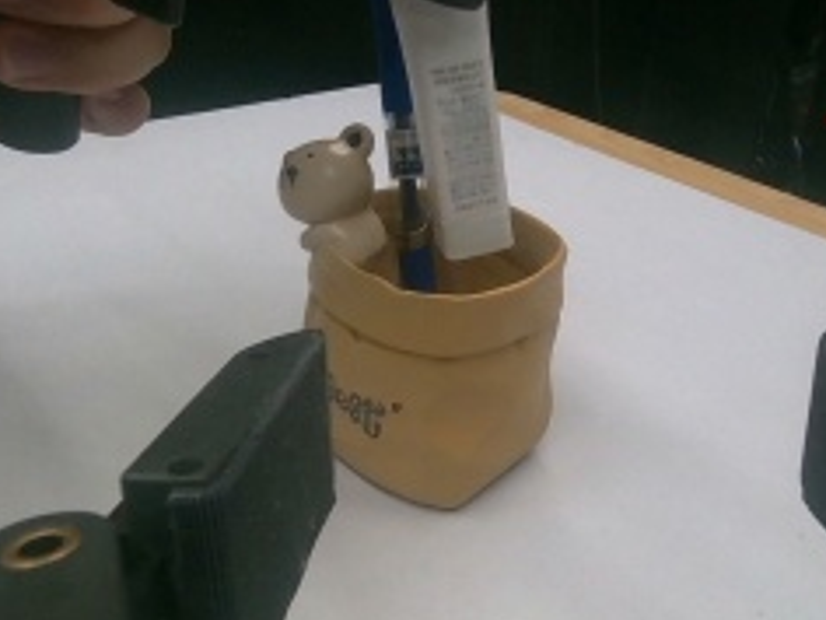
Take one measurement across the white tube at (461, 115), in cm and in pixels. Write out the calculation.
Real size ≈ 2.0 cm
Endpoints: (418, 124), (493, 110)
Size in pixels = √((493 − 418)² + (124 − 110)²) = 76 px
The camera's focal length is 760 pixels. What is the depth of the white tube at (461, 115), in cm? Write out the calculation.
Depth = focal length × real size ÷ size in pixels = 760 × 2.0 ÷ 76 = 20.0 cm
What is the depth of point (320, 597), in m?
0.208
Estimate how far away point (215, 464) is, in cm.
6.8
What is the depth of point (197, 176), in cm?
45.3
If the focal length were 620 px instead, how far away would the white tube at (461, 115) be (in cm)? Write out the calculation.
Depth = focal length × real size ÷ size in pixels = 620 × 2.0 ÷ 76 = 16.3 cm
